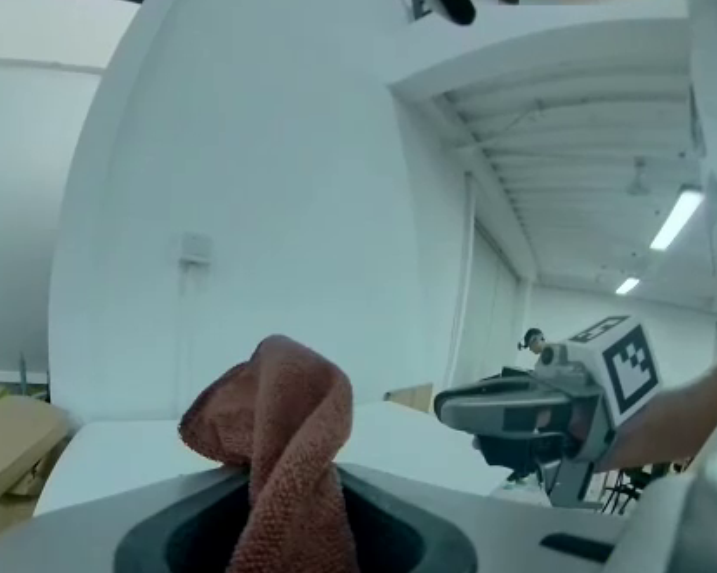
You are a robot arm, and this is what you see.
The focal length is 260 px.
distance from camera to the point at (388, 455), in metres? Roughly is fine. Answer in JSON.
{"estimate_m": 0.62}

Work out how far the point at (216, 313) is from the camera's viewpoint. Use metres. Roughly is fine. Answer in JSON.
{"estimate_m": 0.68}

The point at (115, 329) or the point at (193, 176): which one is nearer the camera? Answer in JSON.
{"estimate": "point at (115, 329)"}

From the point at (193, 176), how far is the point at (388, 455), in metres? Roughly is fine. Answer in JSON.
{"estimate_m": 0.94}

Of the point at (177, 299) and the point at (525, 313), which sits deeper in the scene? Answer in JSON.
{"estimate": "point at (525, 313)"}

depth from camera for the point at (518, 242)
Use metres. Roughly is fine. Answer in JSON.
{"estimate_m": 3.59}

